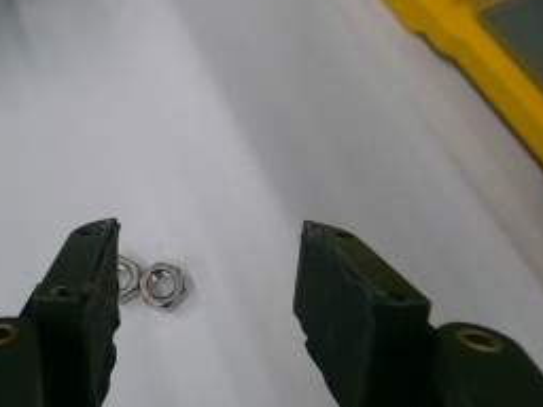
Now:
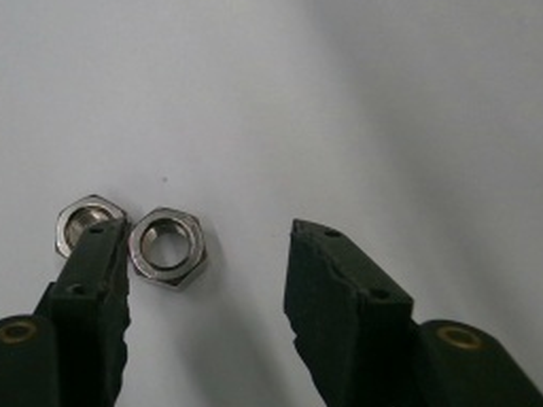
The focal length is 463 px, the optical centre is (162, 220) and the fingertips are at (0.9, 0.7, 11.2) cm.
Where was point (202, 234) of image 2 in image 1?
[183, 277]
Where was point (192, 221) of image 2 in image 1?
[177, 270]
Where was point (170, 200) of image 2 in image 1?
[165, 258]
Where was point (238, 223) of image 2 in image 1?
[206, 271]
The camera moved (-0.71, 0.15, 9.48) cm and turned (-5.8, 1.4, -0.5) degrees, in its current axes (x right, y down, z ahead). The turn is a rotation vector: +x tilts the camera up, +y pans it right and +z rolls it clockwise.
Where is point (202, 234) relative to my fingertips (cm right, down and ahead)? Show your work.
In image 1: (183, 277)
Lens distortion: small
Without the rotation = (183, 277) rotated by (5.8, -1.4, 0.5) degrees = (171, 230)
Shift in x = 171 - 202 = -31 px
Pixels from centre = 171 - 162 = 9 px
Depth = (focal length * move right - pixels from centre * move ahead) / shift = (463 * (-0.71) - 9 * 9.48) / (-31) = (-328.73 - 85.32) / (-31) = -414.05 / (-31) = 13.4 cm
Right of the camera = (x - centre x) * depth / focal length = (202 - 162) * 13.4 / 463 = 1.2 cm
Down from the camera = (y - centre y) * depth / focal length = (234 - 220) * 13.4 / 463 = 0.4 cm
Offset = (right, down, depth) - fingertips = (1.2, 0.4, 13.4) - (0.9, 0.7, 11.2) = (0.3, -0.3, 2.2) cm
Between the fingers? no
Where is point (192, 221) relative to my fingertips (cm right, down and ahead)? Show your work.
In image 1: (177, 270)
Lens distortion: small
Without the rotation = (177, 270) rotated by (5.8, -1.4, 0.5) degrees = (165, 223)
Shift in x = 165 - 192 = -27 px
Pixels from centre = 165 - 162 = 3 px
Depth = (focal length * move right - pixels from centre * move ahead) / shift = (463 * (-0.71) - 3 * 9.48) / (-27) = (-328.73 - 28.44) / (-27) = -357.17 / (-27) = 13.2 cm
Right of the camera = (x - centre x) * depth / focal length = (192 - 162) * 13.2 / 463 = 0.9 cm
Down from the camera = (y - centre y) * depth / focal length = (221 - 220) * 13.2 / 463 = 0.0 cm
Offset = (right, down, depth) - fingertips = (0.9, 0.0, 13.2) - (0.9, 0.7, 11.2) = (0.0, -0.7, 2.0) cm
Between the fingers? no
